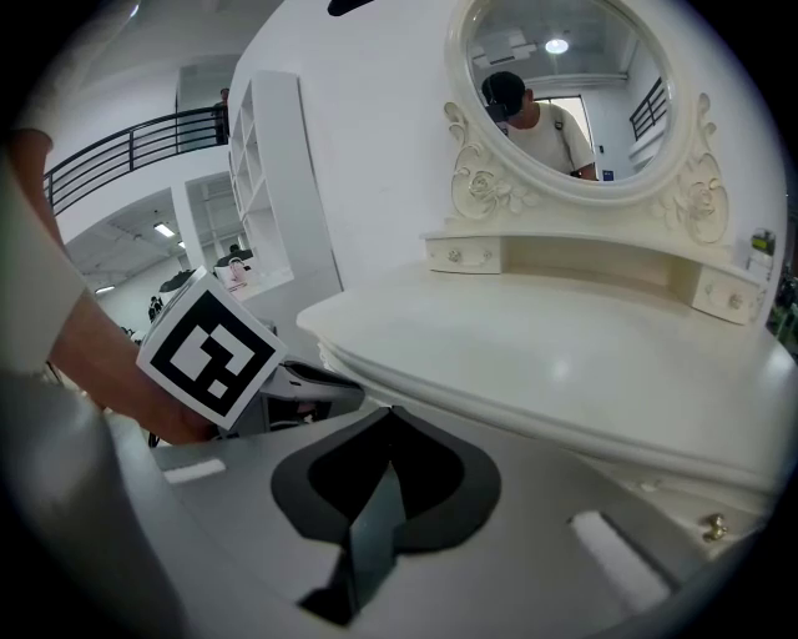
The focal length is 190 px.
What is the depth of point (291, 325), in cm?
86.4
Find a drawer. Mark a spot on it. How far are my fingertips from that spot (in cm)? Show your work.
Where the fingertips would meet: at (386, 404), depth ≈ 10.7 cm
Drawer: at (447, 253), depth ≈ 38.9 cm
Forward = object depth − fingertip depth = 38.9 − 10.7 = 28.2 cm
Right of the fingertips ≈ 11.2 cm
Down from the fingertips ≈ -18.7 cm
Straight-line distance = √(forward² + right² + down²) = √(28.2² + 11.2² + (-18.7)²) = 35.6 cm
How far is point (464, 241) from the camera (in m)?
0.351
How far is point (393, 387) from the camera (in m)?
0.177
